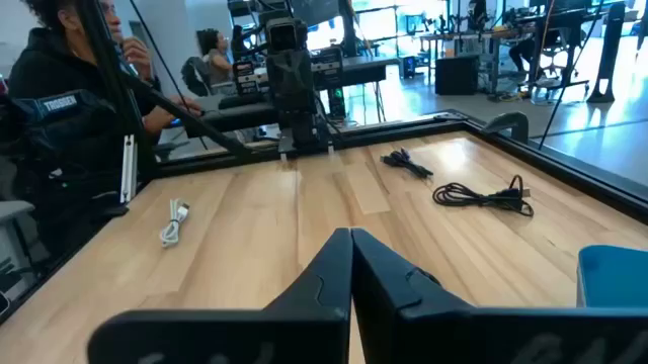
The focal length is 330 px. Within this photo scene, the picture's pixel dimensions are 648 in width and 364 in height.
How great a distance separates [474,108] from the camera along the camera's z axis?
339.4 centimetres

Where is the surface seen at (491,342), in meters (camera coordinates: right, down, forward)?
(0.020, 0.018, 0.038)

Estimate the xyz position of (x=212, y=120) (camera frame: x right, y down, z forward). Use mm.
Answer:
(-335, -192, 997)

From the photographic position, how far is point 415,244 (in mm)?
386

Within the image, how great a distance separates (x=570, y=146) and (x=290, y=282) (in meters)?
2.808

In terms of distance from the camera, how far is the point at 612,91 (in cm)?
322.5

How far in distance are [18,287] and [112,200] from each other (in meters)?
0.280

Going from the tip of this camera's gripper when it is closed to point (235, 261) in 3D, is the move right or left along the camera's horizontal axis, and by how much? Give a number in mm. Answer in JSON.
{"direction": "left", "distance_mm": 118}

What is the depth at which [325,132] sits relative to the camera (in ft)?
2.470

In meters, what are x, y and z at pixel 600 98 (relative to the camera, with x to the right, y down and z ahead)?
(2.722, -0.835, 3.180)

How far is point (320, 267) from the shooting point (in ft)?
0.249

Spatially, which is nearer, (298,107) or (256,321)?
(256,321)

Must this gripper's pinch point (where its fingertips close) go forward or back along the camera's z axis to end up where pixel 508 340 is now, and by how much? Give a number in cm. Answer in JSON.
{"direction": "back", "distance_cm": 7.3}

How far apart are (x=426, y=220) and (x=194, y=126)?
1.816 ft

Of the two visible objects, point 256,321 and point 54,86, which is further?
point 54,86

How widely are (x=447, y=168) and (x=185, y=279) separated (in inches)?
17.38

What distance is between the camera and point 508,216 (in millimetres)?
408

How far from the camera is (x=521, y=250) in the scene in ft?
1.143

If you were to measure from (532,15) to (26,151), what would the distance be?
14.051 feet

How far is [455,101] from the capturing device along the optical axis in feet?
12.371

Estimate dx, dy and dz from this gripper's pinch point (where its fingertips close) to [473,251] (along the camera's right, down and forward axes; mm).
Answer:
(155, 56, 250)

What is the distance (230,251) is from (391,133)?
0.466 metres

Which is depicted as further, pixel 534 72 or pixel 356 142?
pixel 534 72

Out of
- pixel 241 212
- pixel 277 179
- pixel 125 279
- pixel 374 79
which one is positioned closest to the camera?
pixel 125 279

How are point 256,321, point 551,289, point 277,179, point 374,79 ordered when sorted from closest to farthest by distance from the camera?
1. point 256,321
2. point 551,289
3. point 277,179
4. point 374,79

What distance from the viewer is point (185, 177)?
718 mm

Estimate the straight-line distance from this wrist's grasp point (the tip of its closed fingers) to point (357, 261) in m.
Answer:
0.020
